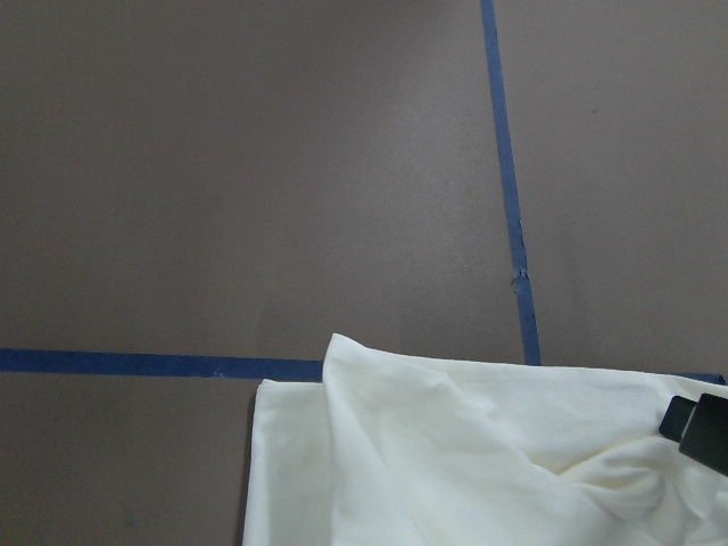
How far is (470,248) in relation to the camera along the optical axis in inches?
12.13

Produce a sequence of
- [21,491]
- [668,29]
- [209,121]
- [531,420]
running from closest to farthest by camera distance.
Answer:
1. [21,491]
2. [531,420]
3. [209,121]
4. [668,29]

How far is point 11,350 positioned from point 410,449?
186mm

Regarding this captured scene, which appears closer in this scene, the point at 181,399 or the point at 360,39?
the point at 181,399

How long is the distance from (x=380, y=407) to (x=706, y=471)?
18.6 cm

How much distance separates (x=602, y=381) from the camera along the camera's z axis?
0.956ft

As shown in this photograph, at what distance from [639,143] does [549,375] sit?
193 mm

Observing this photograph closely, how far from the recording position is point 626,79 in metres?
0.388

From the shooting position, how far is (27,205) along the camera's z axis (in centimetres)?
25.8

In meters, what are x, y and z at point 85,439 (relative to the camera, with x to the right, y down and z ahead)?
(-0.121, 0.071, 0.230)

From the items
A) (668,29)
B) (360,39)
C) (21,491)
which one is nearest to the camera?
(21,491)

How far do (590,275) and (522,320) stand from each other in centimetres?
5.9

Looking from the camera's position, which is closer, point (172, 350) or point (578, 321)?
point (172, 350)

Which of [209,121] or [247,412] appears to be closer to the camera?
[247,412]

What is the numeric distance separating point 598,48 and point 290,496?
372 mm

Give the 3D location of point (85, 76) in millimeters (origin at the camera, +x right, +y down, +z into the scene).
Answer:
(-152, -109, 287)

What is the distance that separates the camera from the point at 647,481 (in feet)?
0.894

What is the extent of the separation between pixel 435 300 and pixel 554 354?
7.5 cm

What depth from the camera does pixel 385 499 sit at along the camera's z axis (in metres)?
0.238

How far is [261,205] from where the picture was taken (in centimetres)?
28.6

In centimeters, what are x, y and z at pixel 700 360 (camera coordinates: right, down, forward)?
(20.3, 5.1, 32.0)

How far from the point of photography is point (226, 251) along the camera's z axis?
0.273 m

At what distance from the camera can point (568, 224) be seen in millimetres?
331
